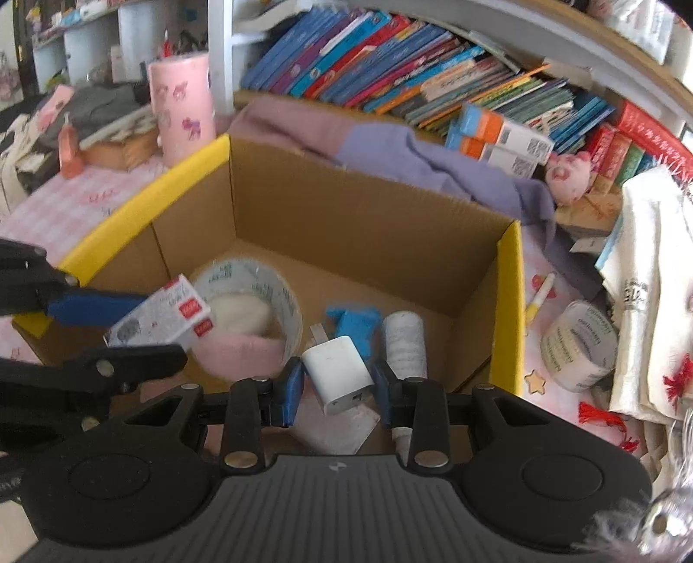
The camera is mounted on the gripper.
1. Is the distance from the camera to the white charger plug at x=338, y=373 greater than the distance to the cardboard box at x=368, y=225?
no
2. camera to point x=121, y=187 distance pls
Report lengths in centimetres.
~37.2 cm
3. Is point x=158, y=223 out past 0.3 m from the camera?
no
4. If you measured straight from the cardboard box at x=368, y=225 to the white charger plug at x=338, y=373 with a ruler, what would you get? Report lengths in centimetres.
~14.7 cm
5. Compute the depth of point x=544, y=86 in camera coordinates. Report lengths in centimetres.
~34.1 cm
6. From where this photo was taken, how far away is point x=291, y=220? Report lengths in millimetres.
~274 mm
